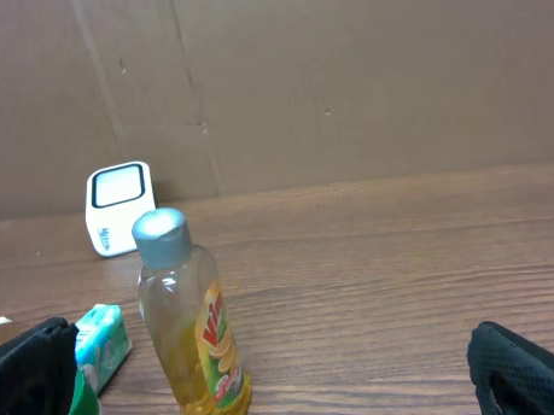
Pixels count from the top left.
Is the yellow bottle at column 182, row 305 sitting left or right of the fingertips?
Should be left.

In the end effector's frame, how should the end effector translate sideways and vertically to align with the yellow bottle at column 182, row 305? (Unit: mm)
The gripper should go 59 mm to the left and 83 mm down.

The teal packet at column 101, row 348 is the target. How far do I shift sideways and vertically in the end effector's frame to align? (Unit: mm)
In the tool frame, pointing the fingers straight at the teal packet at column 101, row 348 calls for a shift of 150 mm to the left and 175 mm down.

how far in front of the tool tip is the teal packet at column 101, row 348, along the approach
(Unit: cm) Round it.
17 cm more.

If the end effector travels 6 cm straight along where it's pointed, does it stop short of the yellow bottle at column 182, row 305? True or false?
True

